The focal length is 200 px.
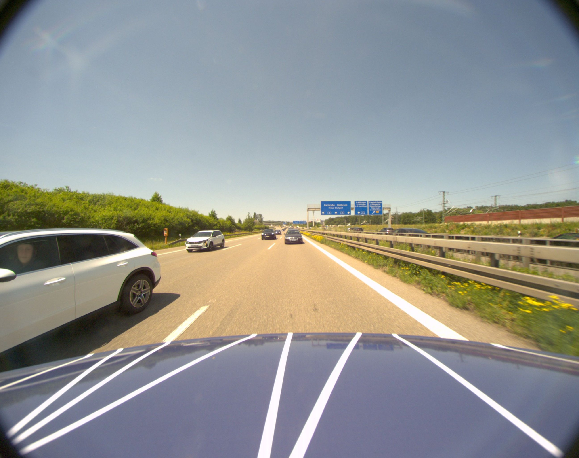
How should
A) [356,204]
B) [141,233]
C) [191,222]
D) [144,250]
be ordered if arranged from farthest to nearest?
1. [356,204]
2. [191,222]
3. [141,233]
4. [144,250]

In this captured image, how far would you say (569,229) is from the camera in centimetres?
2559

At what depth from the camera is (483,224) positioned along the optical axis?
37637mm

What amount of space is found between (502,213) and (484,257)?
154ft

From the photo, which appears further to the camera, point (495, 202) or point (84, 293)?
point (495, 202)

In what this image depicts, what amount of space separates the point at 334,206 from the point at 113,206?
49198 mm

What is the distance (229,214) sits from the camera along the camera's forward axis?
77.1 meters

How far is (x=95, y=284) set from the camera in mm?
3107

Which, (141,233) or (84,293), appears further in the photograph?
(141,233)

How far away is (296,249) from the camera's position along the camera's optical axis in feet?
52.0

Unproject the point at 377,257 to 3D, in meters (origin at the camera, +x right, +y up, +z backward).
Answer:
(3.87, -1.17, -9.01)

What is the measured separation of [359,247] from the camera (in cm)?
1048

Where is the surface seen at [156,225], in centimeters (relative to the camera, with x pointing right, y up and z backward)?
(-2029, 84, -3062)

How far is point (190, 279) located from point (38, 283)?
5.03 meters

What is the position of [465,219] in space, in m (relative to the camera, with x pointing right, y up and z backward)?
(37.25, 2.44, -43.30)

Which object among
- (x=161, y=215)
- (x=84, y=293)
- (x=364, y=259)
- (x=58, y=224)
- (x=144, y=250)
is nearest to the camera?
(x=84, y=293)

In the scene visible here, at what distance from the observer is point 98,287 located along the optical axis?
10.3 ft

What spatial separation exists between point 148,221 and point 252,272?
95.7 feet

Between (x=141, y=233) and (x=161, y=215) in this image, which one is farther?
(x=161, y=215)

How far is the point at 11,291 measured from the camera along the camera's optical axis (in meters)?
2.18

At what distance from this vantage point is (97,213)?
74.7 ft

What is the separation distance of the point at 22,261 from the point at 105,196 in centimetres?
3967

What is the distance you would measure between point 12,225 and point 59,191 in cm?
1671
